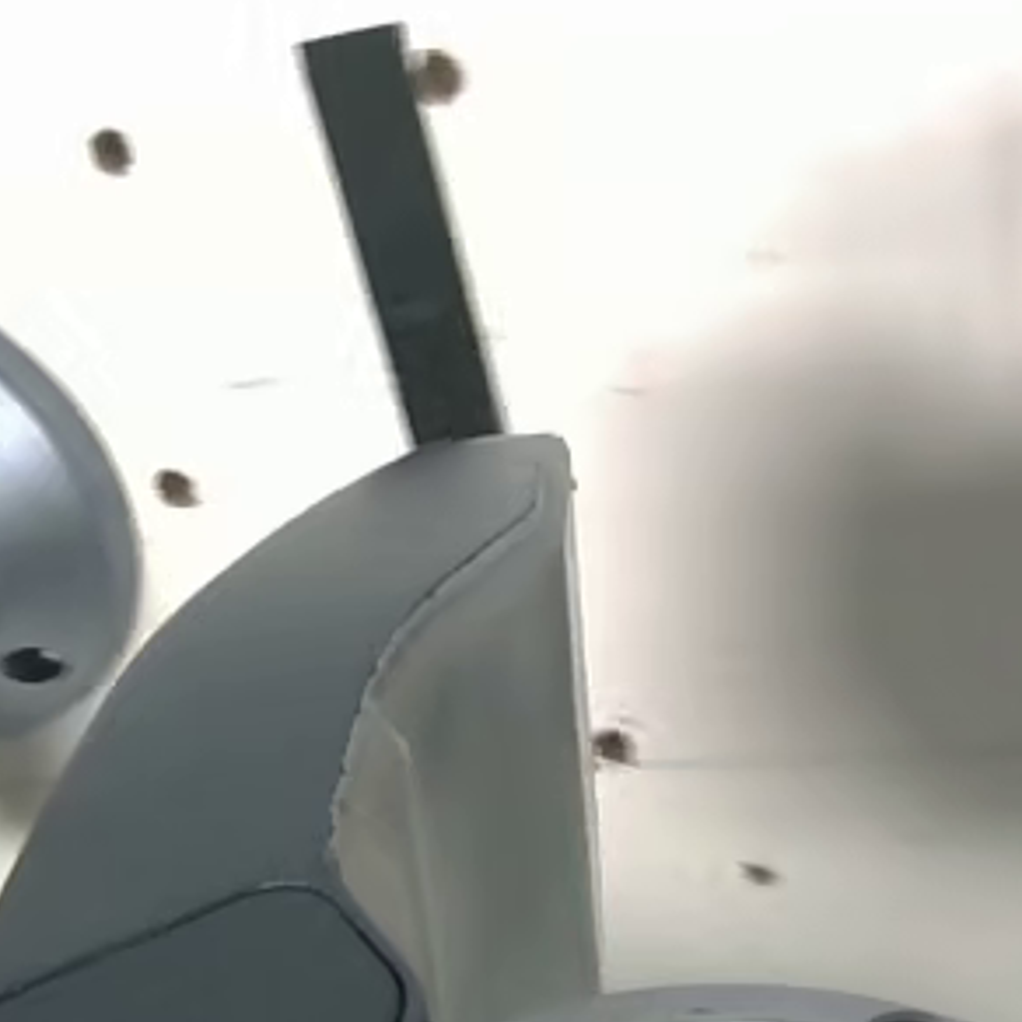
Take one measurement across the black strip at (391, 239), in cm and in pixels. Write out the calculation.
Physical span ≈ 1.7 cm
Opposite edges: (357, 248), (449, 225)
Span in pixels = sqrt((449 - 357)^2 + (248 - 225)^2) = 95 px
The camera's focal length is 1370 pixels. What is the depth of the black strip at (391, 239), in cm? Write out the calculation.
Depth = focal length * physical span / span in pixels = 1370 * 1.7 / 95 = 24.5 cm
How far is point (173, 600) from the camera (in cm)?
29.0
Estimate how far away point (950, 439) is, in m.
0.238
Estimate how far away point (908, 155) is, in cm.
21.8
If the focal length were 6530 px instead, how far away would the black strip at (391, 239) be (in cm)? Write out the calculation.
Depth = focal length * physical span / span in pixels = 6530 * 1.7 / 95 = 116.9 cm
